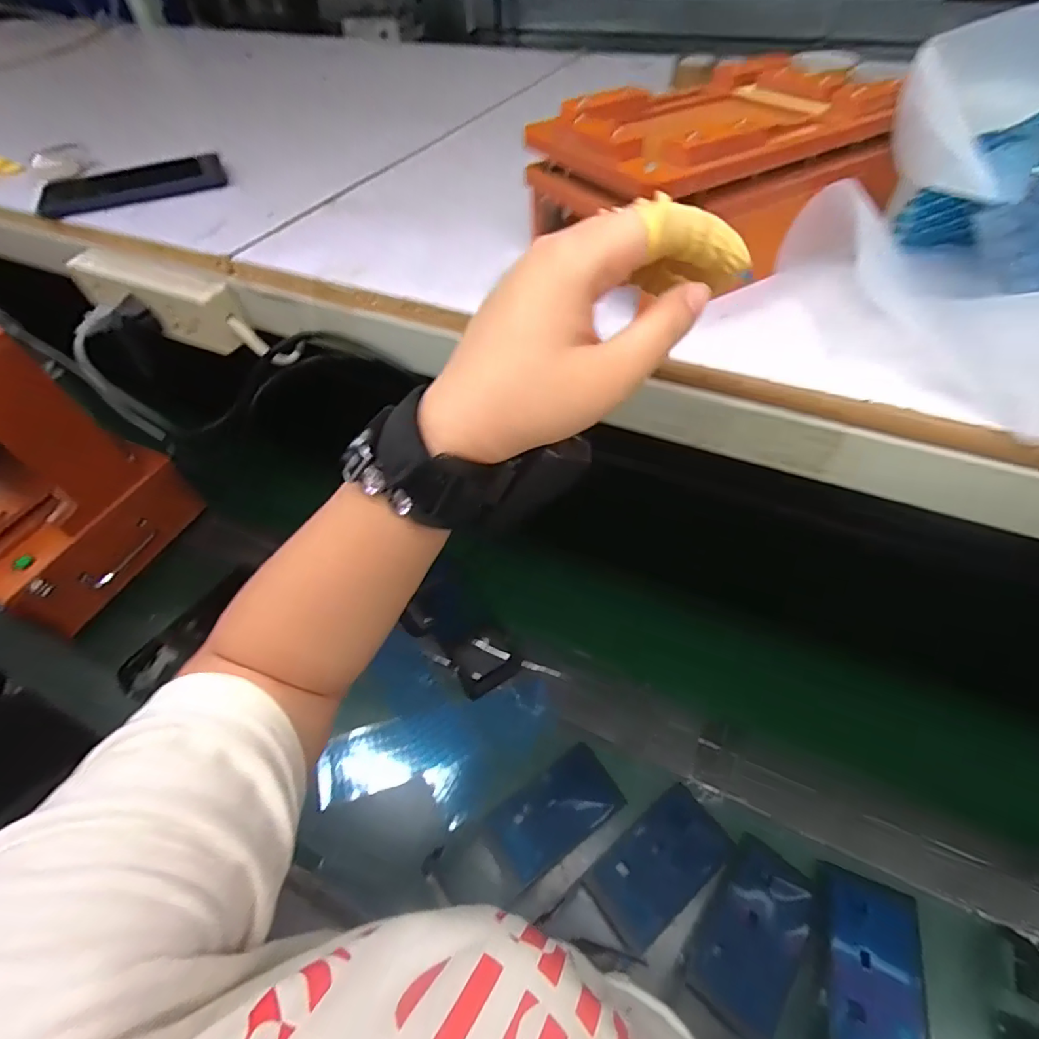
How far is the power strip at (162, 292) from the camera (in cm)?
43.9
